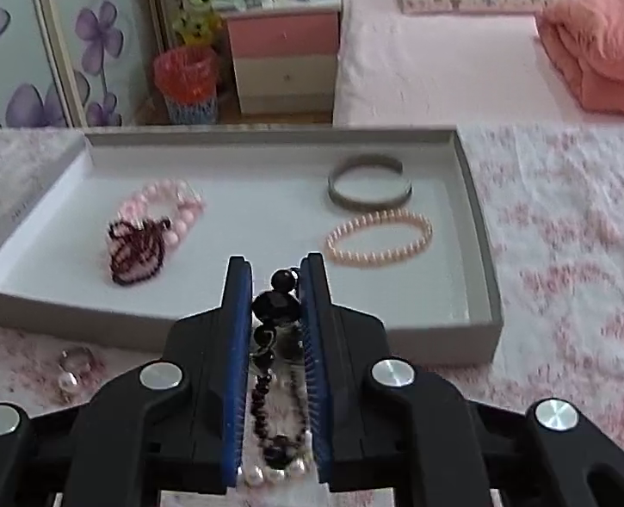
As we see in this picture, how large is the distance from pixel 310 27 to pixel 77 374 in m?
1.830

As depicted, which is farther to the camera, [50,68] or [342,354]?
[50,68]

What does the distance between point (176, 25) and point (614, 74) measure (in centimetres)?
173.2

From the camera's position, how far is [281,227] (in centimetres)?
37.2

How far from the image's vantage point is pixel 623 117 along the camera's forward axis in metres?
1.042

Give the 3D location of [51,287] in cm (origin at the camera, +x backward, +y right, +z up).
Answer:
(-33.3, -17.6, -3.0)

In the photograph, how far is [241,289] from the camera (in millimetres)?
105

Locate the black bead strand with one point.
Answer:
(274,308)

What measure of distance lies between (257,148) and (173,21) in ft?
6.267

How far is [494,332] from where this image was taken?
9.83 inches

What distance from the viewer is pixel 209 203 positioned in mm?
400

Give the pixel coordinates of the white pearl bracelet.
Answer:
(272, 476)

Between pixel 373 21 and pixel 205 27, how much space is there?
0.784 meters

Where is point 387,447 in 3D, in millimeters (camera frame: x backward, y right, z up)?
(-70, 11, -27)

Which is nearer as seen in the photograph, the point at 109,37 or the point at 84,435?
the point at 84,435

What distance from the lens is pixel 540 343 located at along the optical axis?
0.275 meters

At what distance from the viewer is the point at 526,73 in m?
1.251

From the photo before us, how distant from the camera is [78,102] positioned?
5.298 ft

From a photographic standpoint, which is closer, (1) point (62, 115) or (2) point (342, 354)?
(2) point (342, 354)
